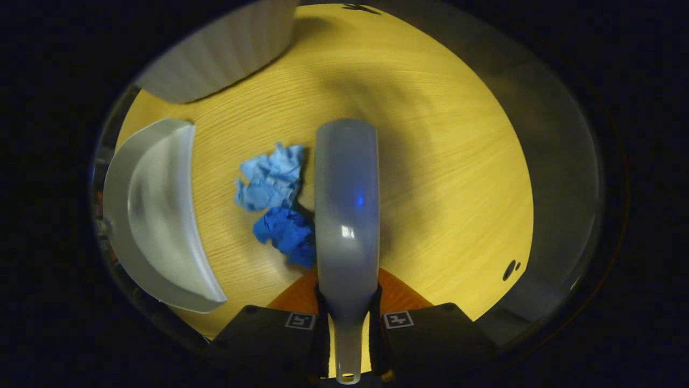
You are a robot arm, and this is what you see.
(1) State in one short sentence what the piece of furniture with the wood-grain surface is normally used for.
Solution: It is normally used for putting things on or working at.
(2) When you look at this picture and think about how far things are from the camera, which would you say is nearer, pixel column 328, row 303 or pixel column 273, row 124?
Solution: pixel column 328, row 303
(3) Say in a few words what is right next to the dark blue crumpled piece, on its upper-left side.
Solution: A light blue crumpled piece
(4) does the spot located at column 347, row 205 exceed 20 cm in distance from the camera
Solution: no
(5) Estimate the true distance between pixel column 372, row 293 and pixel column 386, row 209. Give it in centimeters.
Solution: roughly 8.3 cm
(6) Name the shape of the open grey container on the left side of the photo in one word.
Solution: Semicircular
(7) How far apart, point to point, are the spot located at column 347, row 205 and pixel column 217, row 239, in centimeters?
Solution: roughly 13.0 cm
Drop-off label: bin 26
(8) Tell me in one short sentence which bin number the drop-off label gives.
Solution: The label gives bin 26.
